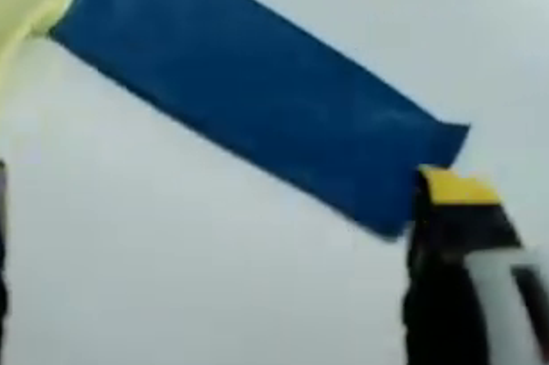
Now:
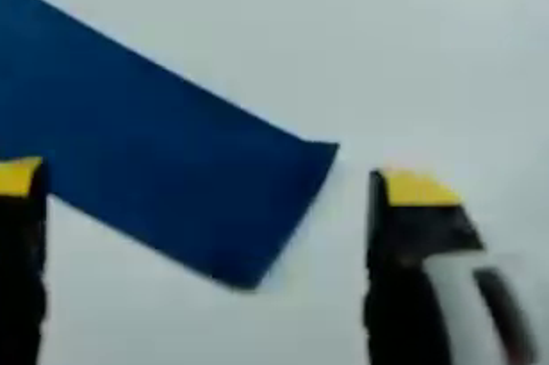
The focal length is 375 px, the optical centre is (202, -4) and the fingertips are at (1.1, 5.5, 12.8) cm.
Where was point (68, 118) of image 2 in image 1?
[239, 78]
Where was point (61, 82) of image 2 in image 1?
[230, 45]
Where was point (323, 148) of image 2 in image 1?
[453, 129]
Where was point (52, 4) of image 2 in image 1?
out of view
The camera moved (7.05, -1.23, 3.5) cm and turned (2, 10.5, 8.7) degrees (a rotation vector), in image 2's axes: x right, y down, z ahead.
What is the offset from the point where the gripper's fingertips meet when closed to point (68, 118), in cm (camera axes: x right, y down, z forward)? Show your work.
Match in image 1: (239, 78)
Lens distortion: too large to triangulate
Depth ≈ 21.5 cm
Right of the camera ≈ -8.4 cm
Down from the camera ≈ 7.6 cm
Offset = (right, down, depth) - fingertips = (-8.4, 7.6, 21.5) - (1.1, 5.5, 12.8) = (-9.5, 2.1, 8.7) cm
Between the fingers? no
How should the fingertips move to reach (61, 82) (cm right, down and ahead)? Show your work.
Match in image 1: (230, 45)
Lens distortion: too large to triangulate
Depth ≈ 23.8 cm
Right of the camera ≈ -9.6 cm
Down from the camera ≈ 5.9 cm
Offset = (right, down, depth) - fingertips = (-9.6, 5.9, 23.8) - (1.1, 5.5, 12.8) = (-10.7, 0.4, 11.0) cm
Between the fingers? no
